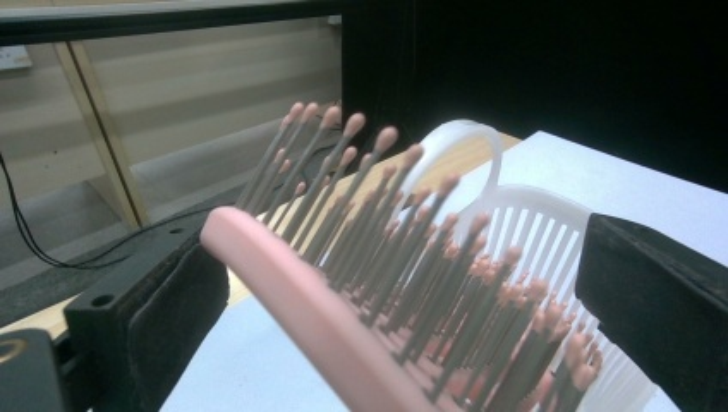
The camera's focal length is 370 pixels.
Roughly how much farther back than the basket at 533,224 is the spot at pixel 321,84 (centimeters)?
Roughly 142.4 centimeters
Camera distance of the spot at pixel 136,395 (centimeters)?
Roughly 6.0 centimeters
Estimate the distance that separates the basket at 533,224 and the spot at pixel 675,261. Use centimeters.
Roughly 14.6 centimeters
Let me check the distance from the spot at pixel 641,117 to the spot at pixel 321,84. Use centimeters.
Roughly 116.7 centimeters
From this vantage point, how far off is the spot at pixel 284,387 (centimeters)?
Roughly 20.2 centimeters
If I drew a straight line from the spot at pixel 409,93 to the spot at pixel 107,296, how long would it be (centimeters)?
Roughly 146.0 centimeters
